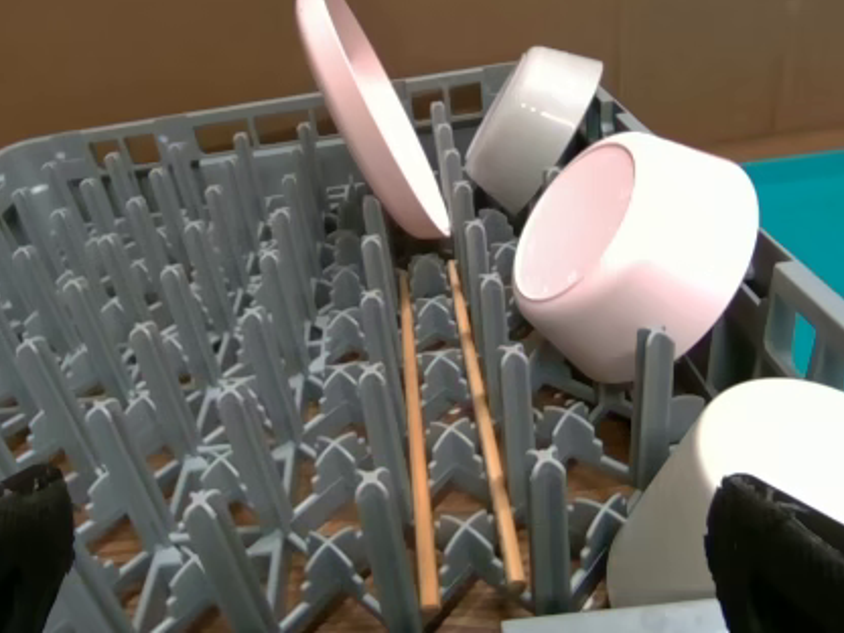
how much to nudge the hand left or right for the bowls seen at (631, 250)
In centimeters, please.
Approximately 9.5 cm right.
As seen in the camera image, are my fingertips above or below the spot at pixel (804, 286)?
The fingertips appear below the spot at pixel (804, 286) in the camera image.
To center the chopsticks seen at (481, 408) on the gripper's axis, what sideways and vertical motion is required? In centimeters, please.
Move 4.3 cm right and 12.4 cm down.
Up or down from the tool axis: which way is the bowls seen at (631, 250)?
It's down in the gripper's frame.
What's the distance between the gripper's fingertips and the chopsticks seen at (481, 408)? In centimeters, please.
Distance is 22.4 cm.
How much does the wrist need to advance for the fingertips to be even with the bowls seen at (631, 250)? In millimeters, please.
The bowls seen at (631, 250) is 166 mm ahead.
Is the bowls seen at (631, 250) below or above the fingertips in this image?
In the image, the bowls seen at (631, 250) is above the fingertips.
